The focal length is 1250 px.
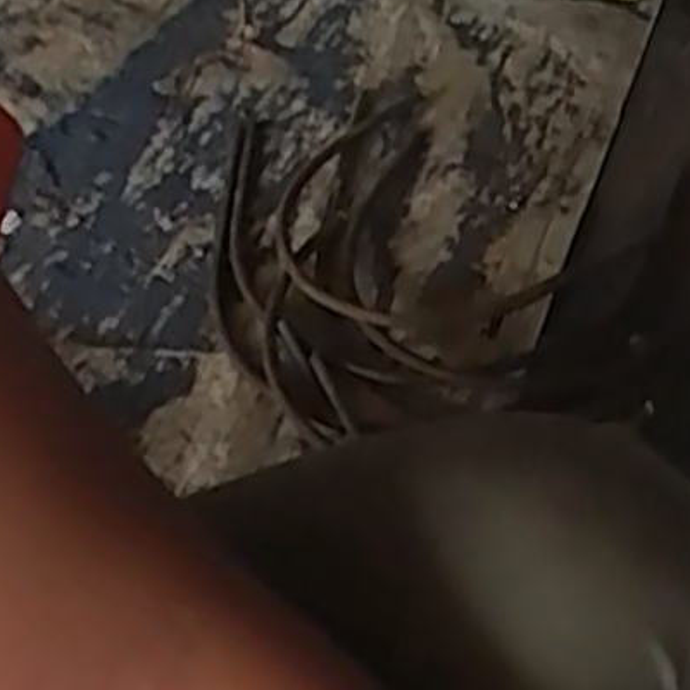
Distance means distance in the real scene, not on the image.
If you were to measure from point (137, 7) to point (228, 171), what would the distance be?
33.1 cm

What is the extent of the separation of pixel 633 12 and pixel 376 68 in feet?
0.965

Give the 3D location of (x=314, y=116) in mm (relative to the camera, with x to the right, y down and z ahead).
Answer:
(-30, -233, 1276)

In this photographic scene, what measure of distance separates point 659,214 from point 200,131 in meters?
0.465

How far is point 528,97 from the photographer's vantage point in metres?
1.293

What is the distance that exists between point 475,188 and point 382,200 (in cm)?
9.1

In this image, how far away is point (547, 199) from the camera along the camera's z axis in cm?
115.9

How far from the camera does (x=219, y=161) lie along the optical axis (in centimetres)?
124.5

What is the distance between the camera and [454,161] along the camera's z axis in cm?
119.6

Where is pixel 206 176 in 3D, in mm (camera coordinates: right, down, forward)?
(-133, -163, 1227)

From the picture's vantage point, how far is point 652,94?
4.088 feet

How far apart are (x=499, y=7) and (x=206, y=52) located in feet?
1.084

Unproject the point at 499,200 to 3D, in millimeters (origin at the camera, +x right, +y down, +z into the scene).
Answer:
(145, -136, 1165)

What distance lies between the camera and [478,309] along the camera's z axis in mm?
1063

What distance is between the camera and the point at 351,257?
1.119 m

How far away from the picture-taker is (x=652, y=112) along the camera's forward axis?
1.218 meters

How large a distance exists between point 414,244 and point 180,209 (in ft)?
0.762

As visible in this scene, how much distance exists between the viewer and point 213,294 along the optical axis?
3.633 feet
